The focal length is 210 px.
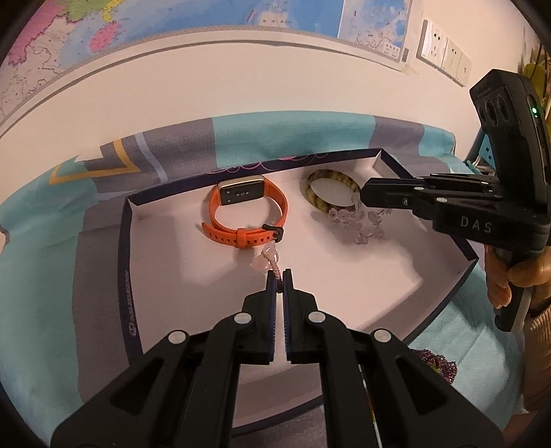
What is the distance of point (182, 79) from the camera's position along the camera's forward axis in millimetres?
175

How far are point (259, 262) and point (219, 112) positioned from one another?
7.34 inches

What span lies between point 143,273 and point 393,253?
21.6cm

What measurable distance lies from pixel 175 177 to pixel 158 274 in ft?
0.467

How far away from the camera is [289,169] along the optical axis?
8.19 inches

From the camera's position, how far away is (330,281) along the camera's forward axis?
0.154 meters

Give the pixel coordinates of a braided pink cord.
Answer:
(274, 267)

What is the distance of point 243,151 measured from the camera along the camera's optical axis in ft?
0.825

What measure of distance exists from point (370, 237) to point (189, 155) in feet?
0.713

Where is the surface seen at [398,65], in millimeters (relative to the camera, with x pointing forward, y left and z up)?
(235, -202, 260)

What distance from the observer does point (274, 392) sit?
100 mm

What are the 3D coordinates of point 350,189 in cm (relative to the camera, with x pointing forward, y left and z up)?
(22.3, -8.2, 3.7)

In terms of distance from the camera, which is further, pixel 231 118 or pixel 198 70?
pixel 231 118

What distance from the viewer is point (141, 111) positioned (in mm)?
181

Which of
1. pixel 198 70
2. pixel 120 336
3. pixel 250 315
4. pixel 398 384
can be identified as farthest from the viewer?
pixel 198 70

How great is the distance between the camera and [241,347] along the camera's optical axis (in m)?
0.068

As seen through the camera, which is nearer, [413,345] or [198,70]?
[413,345]

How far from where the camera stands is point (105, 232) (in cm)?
15.4
